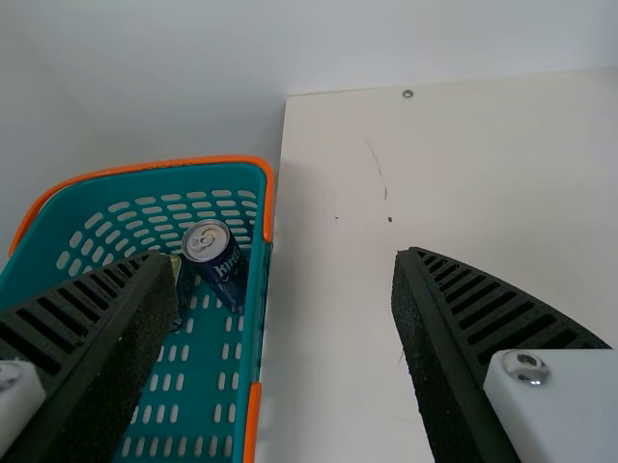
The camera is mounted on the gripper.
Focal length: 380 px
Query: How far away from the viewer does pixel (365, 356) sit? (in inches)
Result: 13.2 inches
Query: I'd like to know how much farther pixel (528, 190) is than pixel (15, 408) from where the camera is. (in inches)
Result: 13.5 inches
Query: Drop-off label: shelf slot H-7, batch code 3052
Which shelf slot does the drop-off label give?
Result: H-7
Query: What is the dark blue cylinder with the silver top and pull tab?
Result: A drink can
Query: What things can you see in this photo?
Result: A basket, a drink can, a boxy item, a white table and gripper fingers
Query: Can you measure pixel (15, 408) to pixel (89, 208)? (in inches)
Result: 18.3 inches
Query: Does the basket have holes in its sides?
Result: Yes, it does
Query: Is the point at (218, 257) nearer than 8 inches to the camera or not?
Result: no
